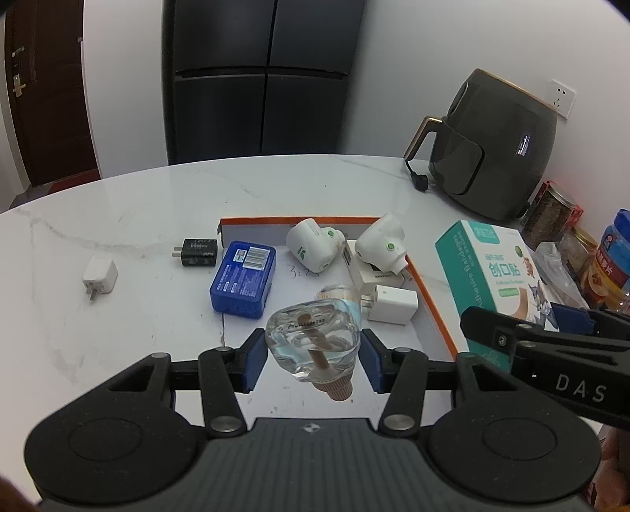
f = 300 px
If a line-scan sensor read this frame column by column starting from the right edge, which would it capture first, the dark air fryer or the black charger at (197, 252)?
Options: the black charger | the dark air fryer
the dark air fryer
If the image is covered over from the bottom upward, is the white charger at (98, 278) hidden before the dark air fryer?
Options: no | yes
yes
To have a horizontal scan of the image reach the white charger at (98, 278) only after the dark air fryer, should it begin at the right or left edge?
Options: right | left
right
If I poke the left side of the black charger at (197, 252), as seen in the image, does it move closer to the white charger at (98, 278)?
Options: yes | no
no
At the same range, which of the dark air fryer or the black charger at (197, 252) would return fewer points to a depth camera?
Options: the black charger | the dark air fryer
the black charger
Which would be more likely to stick out past the edges of a small coaster if placed on it, the white charger at (98, 278) or the dark air fryer?
Options: the dark air fryer | the white charger
the dark air fryer
